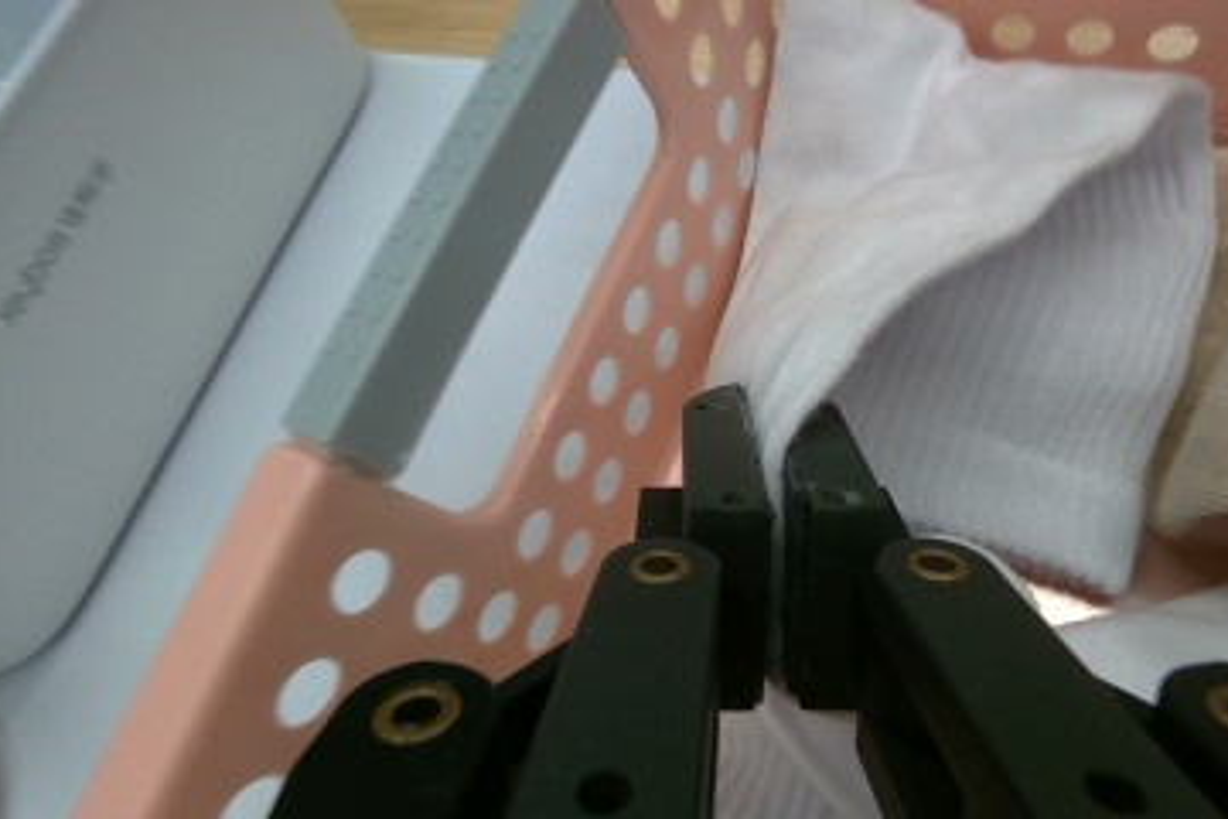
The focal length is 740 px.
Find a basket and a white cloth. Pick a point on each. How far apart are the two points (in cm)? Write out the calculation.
Basket: pixel (486, 571), depth ≈ 12.0 cm
White cloth: pixel (970, 295), depth ≈ 12.6 cm
Gap across the image ≈ 9.3 cm
Depth gap = 12.6 - 12.0 = 0.6 cm
Distance = √(gap across the image² + depth gap²) = √(9.3² + 0.6²) = 9.3 cm
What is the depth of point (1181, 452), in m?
0.115
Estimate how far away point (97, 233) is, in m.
0.180
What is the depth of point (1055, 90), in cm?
13.7
